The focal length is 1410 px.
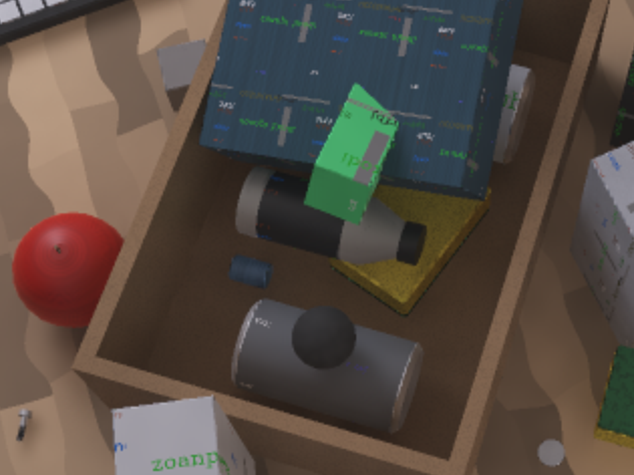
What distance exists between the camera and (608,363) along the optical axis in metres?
1.026

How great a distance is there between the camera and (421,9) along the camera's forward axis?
0.948m

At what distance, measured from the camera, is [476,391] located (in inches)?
35.64

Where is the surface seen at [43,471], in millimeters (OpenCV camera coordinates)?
(-190, 165, 1036)

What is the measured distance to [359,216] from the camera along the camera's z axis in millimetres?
933

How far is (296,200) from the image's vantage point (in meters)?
0.996

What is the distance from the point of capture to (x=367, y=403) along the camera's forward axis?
971mm

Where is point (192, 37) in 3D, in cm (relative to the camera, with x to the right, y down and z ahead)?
(-9.7, -15.9, 115.0)

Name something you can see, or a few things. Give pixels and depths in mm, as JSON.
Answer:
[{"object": "cylinder", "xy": [250, 270], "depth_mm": 1052}, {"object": "ball", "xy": [323, 337], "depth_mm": 937}, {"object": "can", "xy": [337, 391], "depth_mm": 974}]

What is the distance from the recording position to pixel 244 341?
3.234ft

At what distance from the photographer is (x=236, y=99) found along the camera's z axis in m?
0.988
